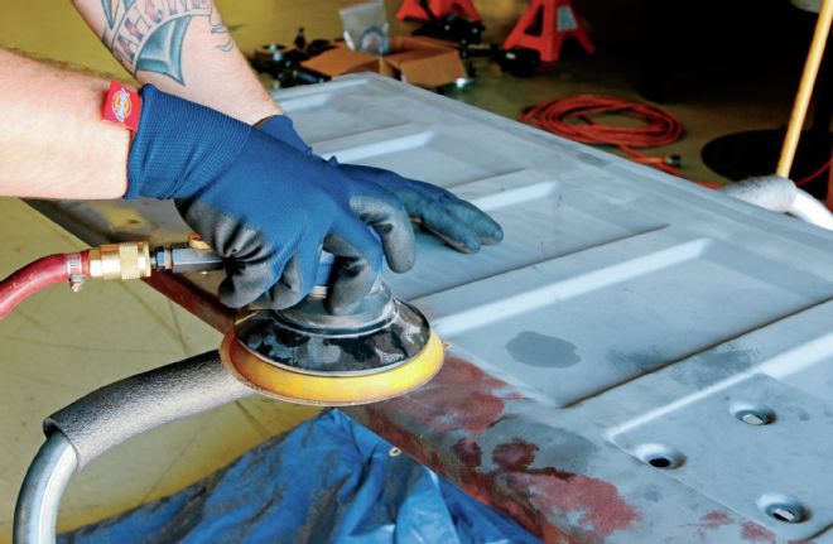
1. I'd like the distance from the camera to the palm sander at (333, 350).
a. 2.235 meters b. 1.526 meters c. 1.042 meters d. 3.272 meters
c
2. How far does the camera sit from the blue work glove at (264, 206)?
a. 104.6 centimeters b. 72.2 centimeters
a
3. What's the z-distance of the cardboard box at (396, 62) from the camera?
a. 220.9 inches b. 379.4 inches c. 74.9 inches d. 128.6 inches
d
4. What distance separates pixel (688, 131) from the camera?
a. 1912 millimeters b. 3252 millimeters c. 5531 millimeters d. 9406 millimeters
b
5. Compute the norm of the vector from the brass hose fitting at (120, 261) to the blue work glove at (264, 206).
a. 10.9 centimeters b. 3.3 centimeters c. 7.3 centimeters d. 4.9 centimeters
a
